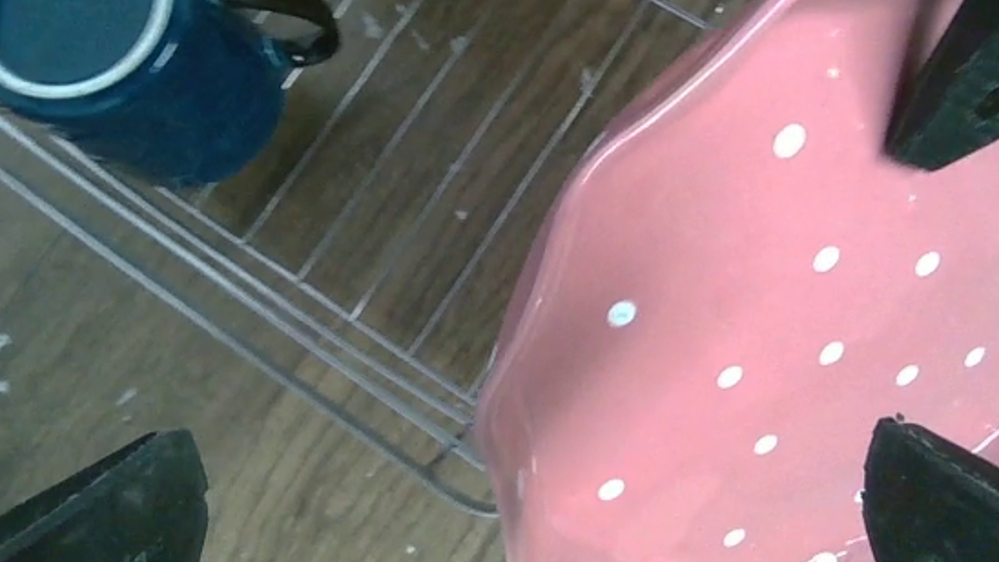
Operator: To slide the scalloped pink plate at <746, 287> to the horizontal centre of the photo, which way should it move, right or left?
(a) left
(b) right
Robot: (a) left
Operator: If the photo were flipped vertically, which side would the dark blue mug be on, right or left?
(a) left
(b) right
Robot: (a) left
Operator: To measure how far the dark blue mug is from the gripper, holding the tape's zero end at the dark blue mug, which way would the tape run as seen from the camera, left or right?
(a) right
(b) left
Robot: (a) right
